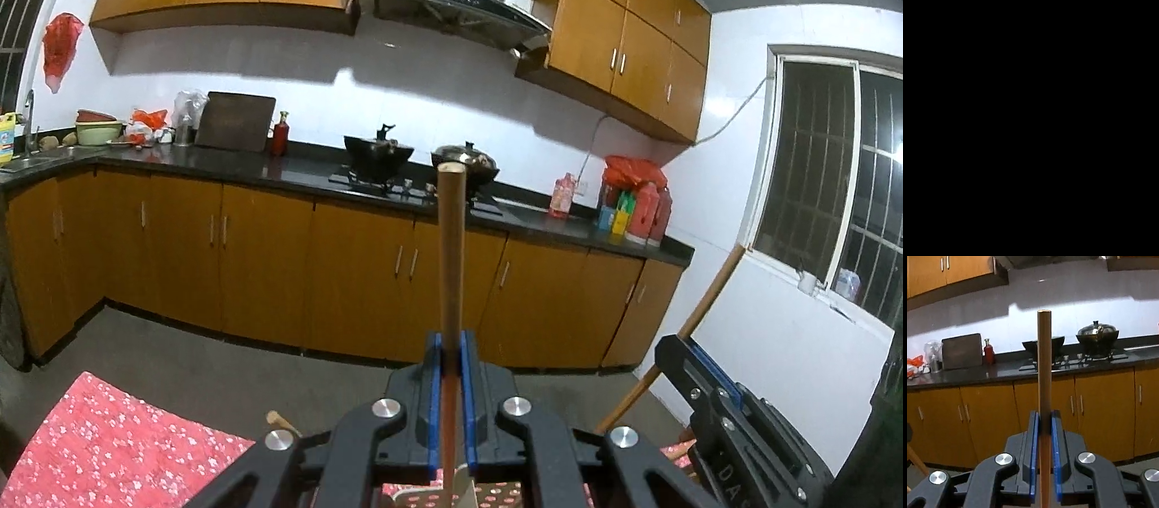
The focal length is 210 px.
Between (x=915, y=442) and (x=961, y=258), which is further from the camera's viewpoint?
(x=915, y=442)

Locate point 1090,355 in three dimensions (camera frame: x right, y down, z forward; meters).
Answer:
(0.404, -0.185, 1.475)

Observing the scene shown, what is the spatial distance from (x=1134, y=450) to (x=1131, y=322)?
3.489 ft

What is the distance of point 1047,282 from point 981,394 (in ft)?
3.563

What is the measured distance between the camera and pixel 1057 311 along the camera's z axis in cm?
173.8

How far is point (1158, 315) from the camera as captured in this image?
1.600 meters

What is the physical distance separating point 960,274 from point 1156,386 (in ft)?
5.277

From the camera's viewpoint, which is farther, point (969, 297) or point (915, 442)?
point (969, 297)

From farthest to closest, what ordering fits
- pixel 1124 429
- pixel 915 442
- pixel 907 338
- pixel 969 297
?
pixel 907 338 > pixel 969 297 > pixel 915 442 > pixel 1124 429

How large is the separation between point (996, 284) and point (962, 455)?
1.443 m

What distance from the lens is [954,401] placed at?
4.688 ft

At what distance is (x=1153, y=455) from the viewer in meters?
1.353

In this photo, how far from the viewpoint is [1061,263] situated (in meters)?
1.644

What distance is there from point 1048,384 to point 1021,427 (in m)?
1.324

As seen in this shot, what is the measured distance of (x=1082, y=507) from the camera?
107.5 centimetres

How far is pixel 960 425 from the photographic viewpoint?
147.0 centimetres

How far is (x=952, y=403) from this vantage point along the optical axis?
1437 mm

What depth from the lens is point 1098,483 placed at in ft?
0.218

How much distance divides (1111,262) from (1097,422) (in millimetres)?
1254

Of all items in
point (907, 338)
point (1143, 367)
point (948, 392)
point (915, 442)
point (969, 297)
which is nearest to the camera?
point (1143, 367)

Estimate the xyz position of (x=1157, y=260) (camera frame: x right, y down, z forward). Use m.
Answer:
(0.975, -0.938, 1.277)

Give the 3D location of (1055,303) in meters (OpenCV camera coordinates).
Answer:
(0.190, -0.662, 1.728)

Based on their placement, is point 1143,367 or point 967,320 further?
point 967,320
